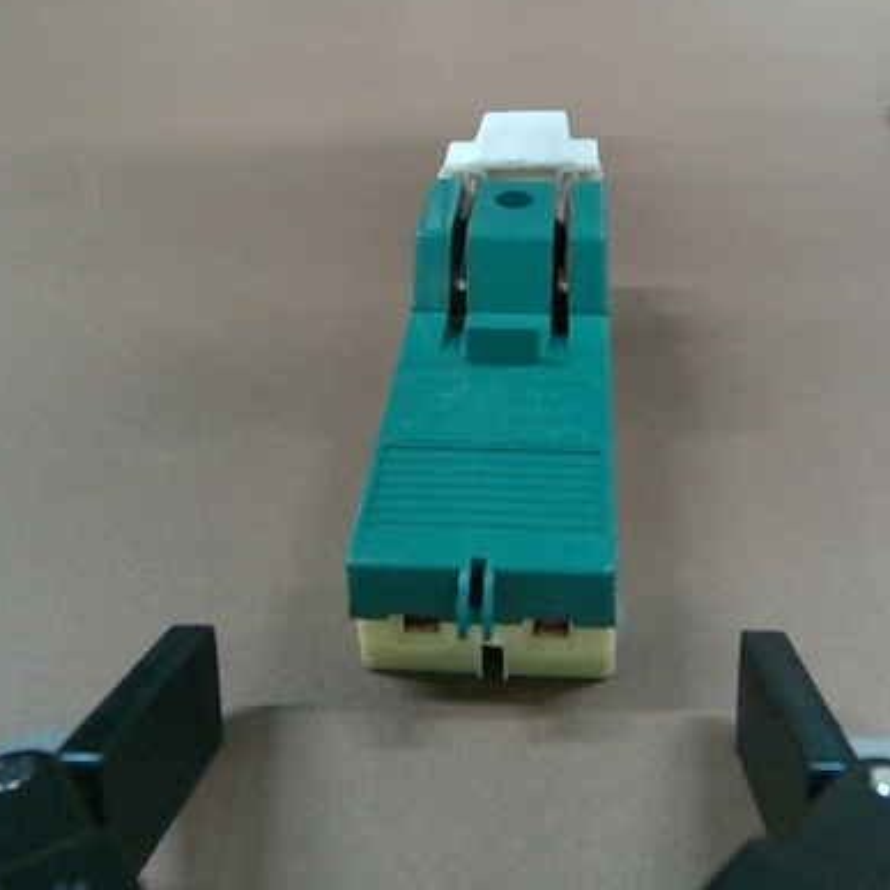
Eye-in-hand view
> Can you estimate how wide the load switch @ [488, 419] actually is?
4.2 cm.
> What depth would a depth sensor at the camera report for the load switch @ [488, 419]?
16.5 cm.
